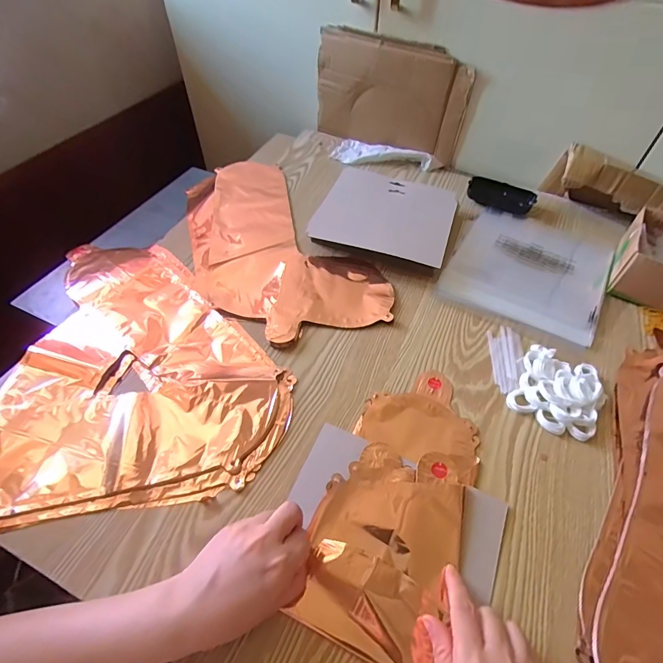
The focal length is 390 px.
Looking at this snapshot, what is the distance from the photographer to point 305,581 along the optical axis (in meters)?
0.327

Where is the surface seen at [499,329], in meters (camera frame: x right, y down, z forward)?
(0.218, -0.002, 0.509)

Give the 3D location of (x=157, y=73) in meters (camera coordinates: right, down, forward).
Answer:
(-0.563, -0.835, 1.268)

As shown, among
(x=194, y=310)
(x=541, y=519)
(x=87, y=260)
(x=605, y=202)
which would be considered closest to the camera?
(x=541, y=519)

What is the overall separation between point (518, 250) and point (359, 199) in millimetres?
255

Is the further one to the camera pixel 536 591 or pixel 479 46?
pixel 479 46

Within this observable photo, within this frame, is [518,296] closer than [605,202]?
Yes

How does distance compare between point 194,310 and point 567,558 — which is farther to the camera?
point 194,310

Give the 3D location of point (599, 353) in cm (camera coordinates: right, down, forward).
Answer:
(33.0, 2.7, 48.3)

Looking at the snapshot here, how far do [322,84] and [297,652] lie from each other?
85.5cm

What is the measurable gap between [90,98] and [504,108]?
1.111 meters

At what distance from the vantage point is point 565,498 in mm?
381

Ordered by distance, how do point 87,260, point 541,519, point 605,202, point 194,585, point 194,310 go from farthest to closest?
point 605,202 → point 87,260 → point 194,310 → point 541,519 → point 194,585

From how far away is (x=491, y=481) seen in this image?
388mm

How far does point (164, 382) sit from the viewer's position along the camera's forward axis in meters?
0.444

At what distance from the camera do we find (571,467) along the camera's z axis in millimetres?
400

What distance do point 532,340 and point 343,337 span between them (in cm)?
24.1

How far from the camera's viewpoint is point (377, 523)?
356mm

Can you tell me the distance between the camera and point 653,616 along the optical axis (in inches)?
12.56

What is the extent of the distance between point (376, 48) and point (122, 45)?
2.773 feet

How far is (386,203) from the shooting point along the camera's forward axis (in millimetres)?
629

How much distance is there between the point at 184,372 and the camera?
448mm

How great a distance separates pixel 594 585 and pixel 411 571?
0.517 ft
